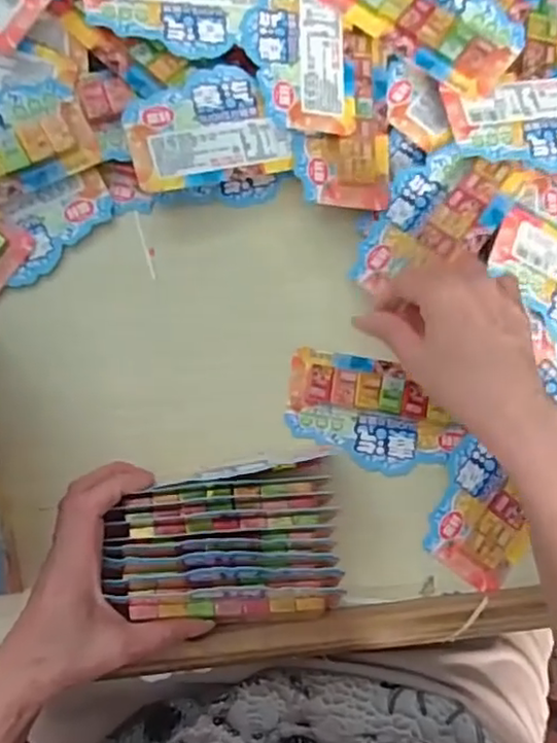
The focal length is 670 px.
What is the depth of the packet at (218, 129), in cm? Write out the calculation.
Edges: (131, 159), (291, 133)
Real span ~ 11.1 cm
Apparent span = sqrt((291 - 131)**2 + (159 - 133)**2) = 162 px
Depth = focal length * real span / apparent span = 670 * 11.1 / 162 = 45.9 cm
